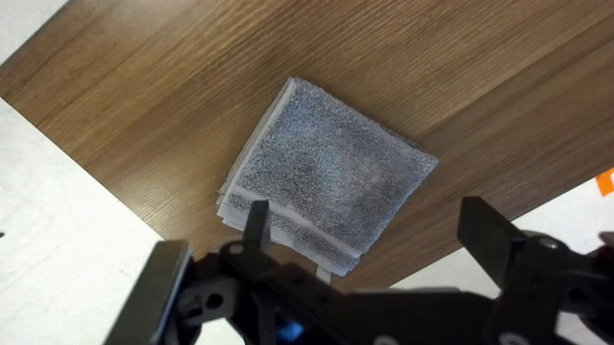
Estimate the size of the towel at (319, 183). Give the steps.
Real size ≈ 16.4 cm
Opposite edges: (247, 141), (387, 223)
Apparent size = √((387 − 247)² + (223 − 141)²) = 162 px
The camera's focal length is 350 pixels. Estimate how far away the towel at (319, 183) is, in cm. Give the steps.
Depth = focal length × real size ÷ apparent size = 350 × 16.4 ÷ 162 = 35.4 cm
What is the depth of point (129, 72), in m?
0.314
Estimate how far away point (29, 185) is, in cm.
111.3
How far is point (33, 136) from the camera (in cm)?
104.4
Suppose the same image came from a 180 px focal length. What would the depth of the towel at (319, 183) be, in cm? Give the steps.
Depth = focal length × real size ÷ apparent size = 180 × 16.4 ÷ 162 = 18.2 cm
